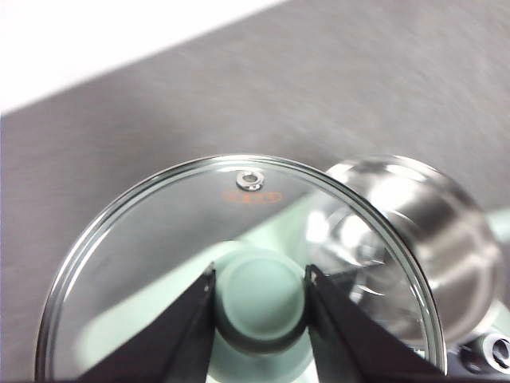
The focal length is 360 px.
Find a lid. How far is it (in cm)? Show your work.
Location: (160, 240)
Edge pixels: (60, 268), (418, 268)
Apparent size = 418 - 60 = 358 px
Physical size ~ 15.2 cm
Distance from the camera = focal length * physical size / apparent size = 360 * 15.2 / 358 = 15.3 cm
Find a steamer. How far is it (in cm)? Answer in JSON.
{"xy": [422, 216], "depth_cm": 31.9}
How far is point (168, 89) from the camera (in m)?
0.502
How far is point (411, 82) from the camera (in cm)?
55.1
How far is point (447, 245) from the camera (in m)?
0.304
